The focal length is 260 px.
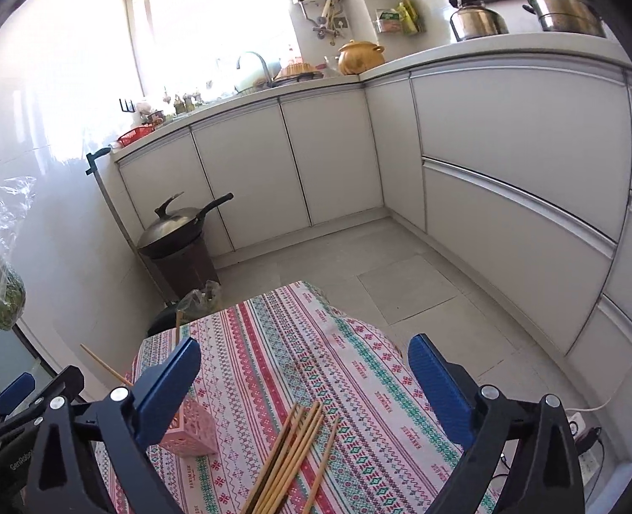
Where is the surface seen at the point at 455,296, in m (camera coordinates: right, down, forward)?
(0.481, 0.132, 0.789)

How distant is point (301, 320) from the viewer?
1.608 feet

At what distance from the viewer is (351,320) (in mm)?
479

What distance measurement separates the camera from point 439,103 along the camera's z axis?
0.62 m

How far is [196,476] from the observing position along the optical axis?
0.24 m

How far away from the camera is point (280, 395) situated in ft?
1.18

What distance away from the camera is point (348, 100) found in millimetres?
1030

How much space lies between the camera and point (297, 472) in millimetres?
244

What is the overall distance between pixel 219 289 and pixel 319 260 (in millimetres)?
461

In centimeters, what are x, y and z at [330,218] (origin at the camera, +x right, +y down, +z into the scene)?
(7.5, -19.3, 130.0)

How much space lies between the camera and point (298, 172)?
3.756 ft

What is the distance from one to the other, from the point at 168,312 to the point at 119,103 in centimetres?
118.2

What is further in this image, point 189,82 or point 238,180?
point 189,82

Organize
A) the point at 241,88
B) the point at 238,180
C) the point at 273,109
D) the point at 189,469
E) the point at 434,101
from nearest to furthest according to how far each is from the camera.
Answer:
the point at 189,469, the point at 434,101, the point at 273,109, the point at 238,180, the point at 241,88

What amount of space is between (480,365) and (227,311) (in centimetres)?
66.7

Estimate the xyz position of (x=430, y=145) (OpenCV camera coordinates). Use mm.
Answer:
(389, -380, 758)

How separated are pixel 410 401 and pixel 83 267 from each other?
926 millimetres

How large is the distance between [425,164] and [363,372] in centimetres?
76.5

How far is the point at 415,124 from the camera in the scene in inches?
31.01

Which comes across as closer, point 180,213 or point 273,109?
point 180,213

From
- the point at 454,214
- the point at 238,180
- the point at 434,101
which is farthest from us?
the point at 238,180

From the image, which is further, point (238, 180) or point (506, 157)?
point (238, 180)

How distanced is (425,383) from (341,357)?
13.22 inches
